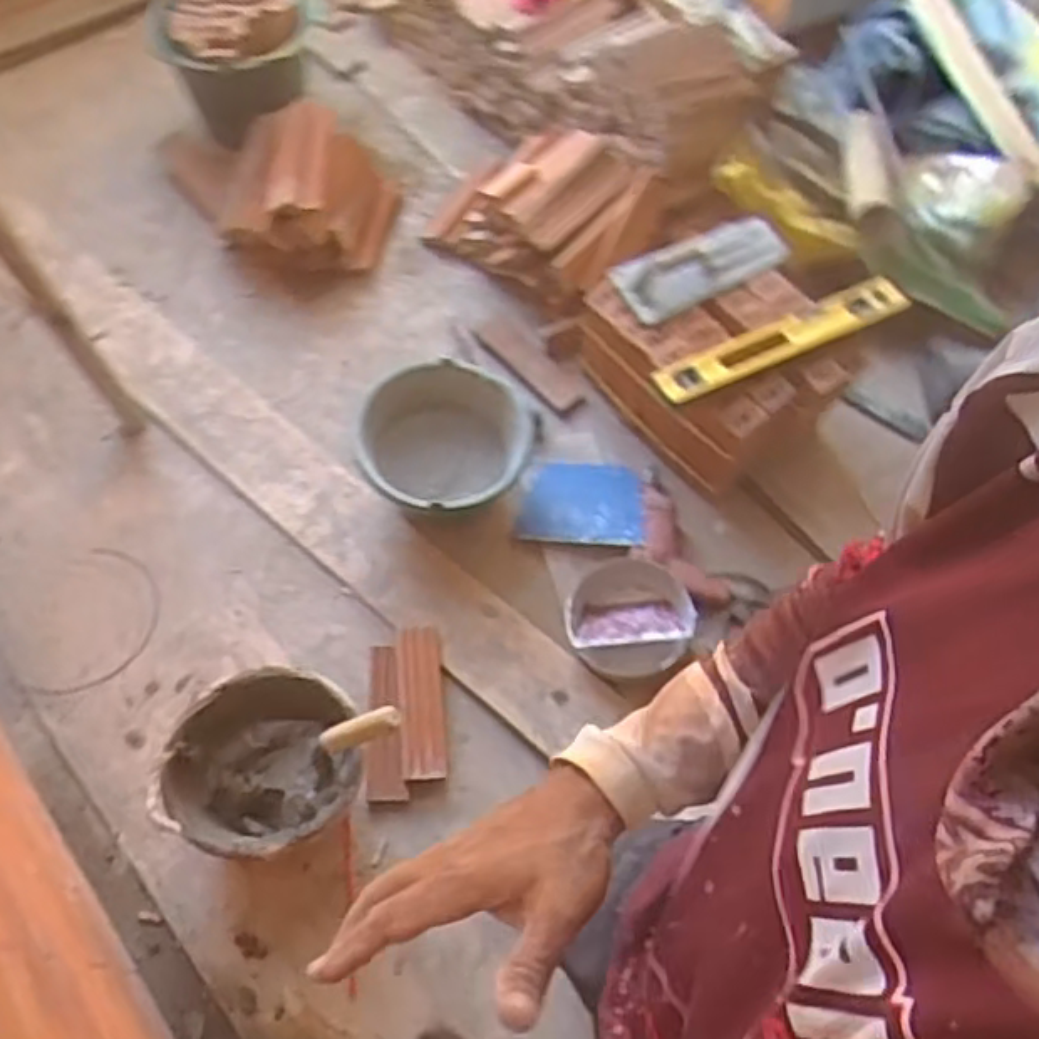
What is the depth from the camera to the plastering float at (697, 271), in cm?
154.9
